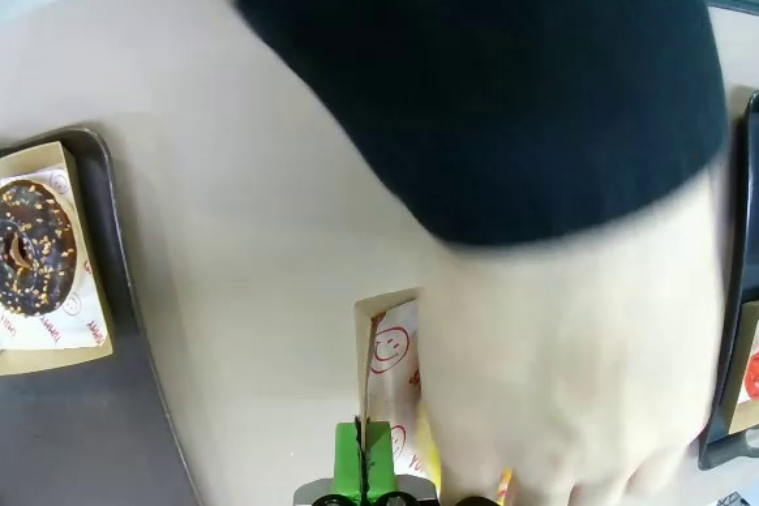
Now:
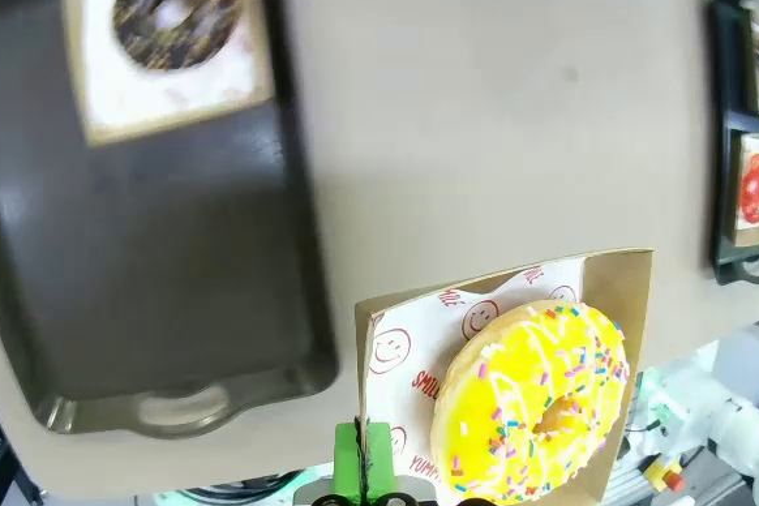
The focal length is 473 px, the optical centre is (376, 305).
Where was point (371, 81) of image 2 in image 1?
[234, 308]
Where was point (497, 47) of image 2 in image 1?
[394, 251]
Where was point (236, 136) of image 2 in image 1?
[108, 364]
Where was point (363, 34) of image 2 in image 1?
[221, 254]
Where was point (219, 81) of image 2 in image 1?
[71, 328]
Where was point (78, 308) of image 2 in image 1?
[16, 475]
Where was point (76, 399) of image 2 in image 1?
out of view
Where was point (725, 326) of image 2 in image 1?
[716, 495]
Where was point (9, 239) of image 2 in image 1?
out of view
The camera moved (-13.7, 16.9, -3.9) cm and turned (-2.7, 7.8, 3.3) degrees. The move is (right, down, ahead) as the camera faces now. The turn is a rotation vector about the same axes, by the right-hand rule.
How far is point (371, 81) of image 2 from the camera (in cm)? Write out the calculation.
In image 1: (234, 308)
Lens distortion: too large to triangulate
Depth by eye ≈ 34.1 cm
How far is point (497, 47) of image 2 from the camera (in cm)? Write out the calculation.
In image 1: (394, 251)
Lens distortion: too large to triangulate
Depth by eye ≈ 35.3 cm
